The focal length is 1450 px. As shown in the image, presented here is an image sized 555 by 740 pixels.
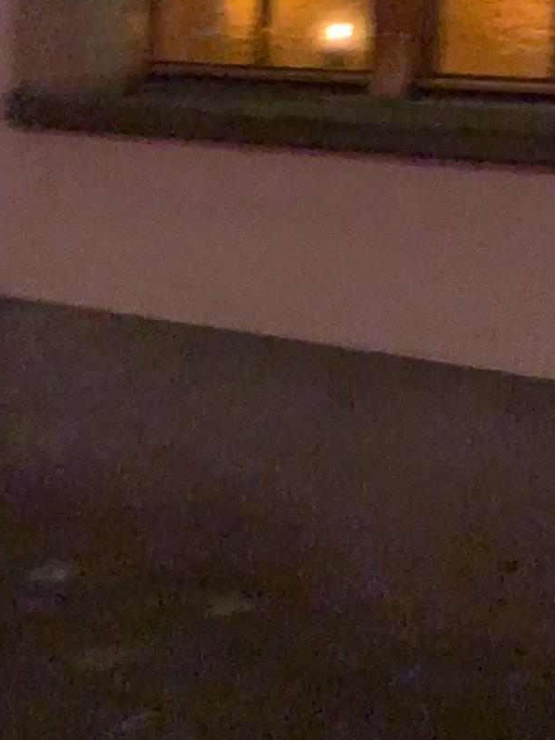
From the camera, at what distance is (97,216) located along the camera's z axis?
10.6 feet

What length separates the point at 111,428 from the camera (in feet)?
10.7

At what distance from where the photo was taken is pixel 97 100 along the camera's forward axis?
317 centimetres

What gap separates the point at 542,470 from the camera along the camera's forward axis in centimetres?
277

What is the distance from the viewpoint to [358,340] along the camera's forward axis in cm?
289

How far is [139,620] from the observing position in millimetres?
3019

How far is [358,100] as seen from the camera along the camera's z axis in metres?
2.92

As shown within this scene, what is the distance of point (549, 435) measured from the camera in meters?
2.73
